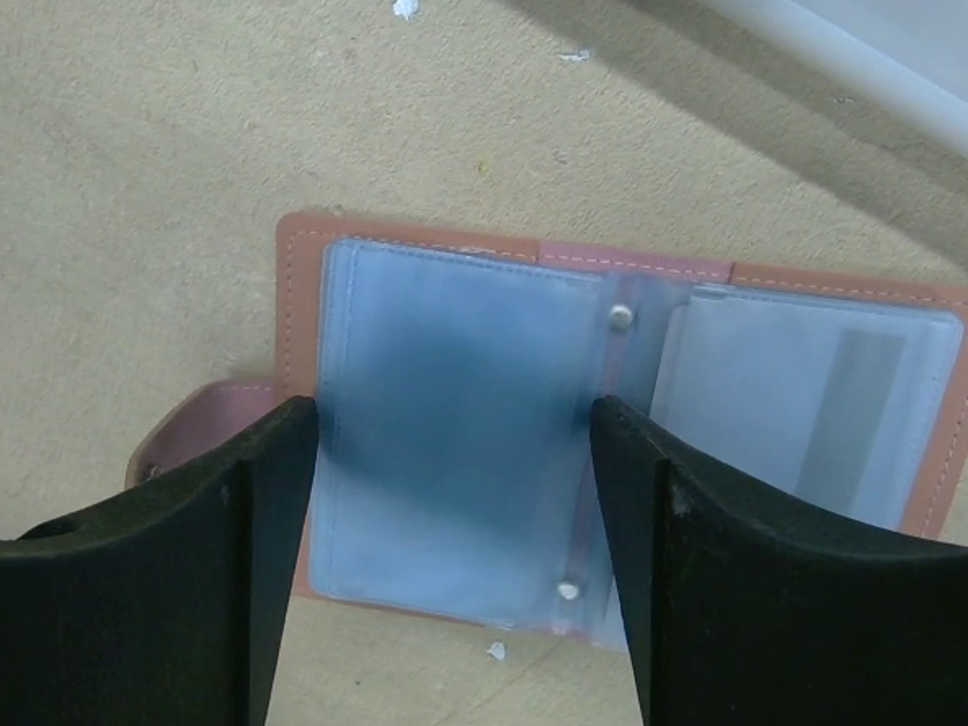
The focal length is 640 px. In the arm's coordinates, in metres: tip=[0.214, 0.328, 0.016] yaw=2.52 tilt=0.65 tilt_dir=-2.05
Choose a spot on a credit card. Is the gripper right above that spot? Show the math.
Credit card: pixel (438, 351)
Spot straight below the gripper: (455, 404)
Error right in the picture ≈ -0.004 m
Error up in the picture ≈ 0.013 m
Picture right, in the arm's axes = (cos(yaw), sin(yaw)) = (cos(2.52), sin(2.52)) = (-0.813, 0.582)
Picture up, in the arm's axes = (-sin(yaw), cos(yaw)) = (-0.582, -0.813)
Move = error right × picture right + error up × picture up = -0.004 × (-0.813, 0.582) + 0.013 × (-0.582, -0.813) = (-0.004, -0.013) m
New position = tip + move = (0.214, 0.328) + (-0.004, -0.013) = (0.210, 0.315) m
Distance to move = √((-0.004)² + (-0.013)²) = 0.014 m
Lined up (within 0.02 m)? 0.014 < 0.02, so yes
